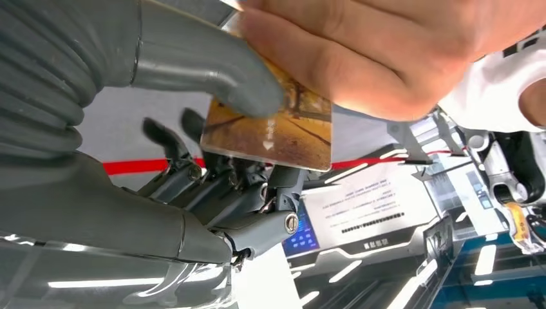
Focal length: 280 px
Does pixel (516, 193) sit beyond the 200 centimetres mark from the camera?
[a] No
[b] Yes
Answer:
a
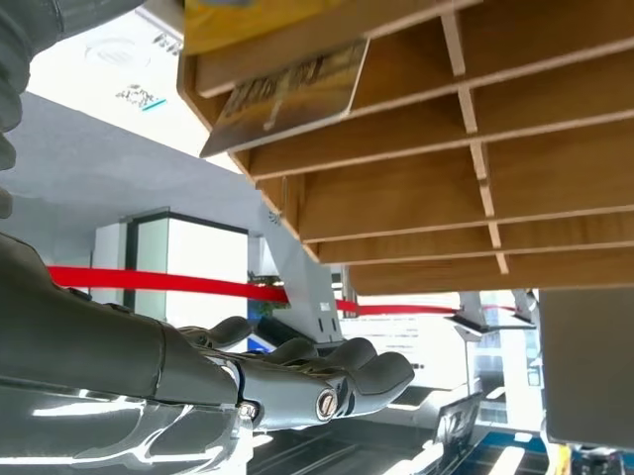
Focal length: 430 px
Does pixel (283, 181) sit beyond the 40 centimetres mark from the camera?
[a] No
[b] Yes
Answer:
a
